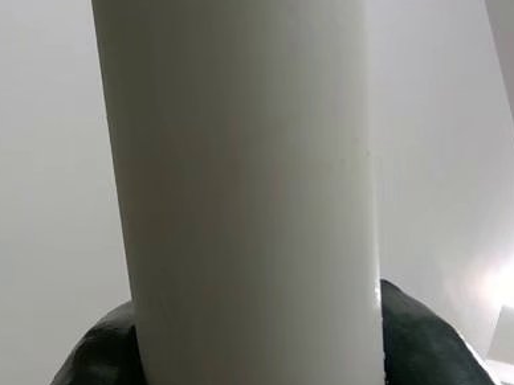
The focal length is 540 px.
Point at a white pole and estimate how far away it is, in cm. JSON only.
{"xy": [233, 45], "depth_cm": 5.5}
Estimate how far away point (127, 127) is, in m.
0.063
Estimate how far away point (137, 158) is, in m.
0.062
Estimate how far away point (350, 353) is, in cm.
6.2
